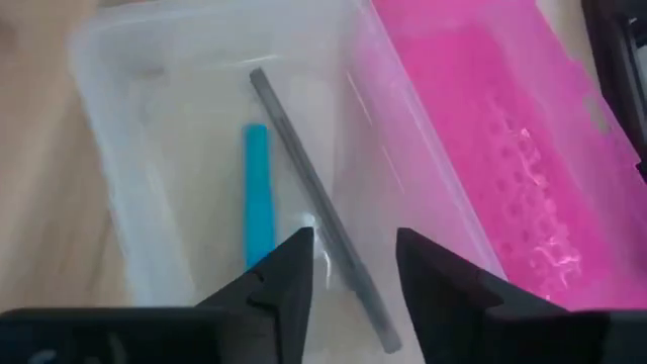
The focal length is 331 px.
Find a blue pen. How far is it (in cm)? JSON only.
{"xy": [261, 192], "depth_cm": 14.8}
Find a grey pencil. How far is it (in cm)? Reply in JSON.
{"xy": [319, 206], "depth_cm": 16.6}
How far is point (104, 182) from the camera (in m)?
0.145
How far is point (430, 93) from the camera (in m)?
0.209
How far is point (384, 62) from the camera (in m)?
0.166
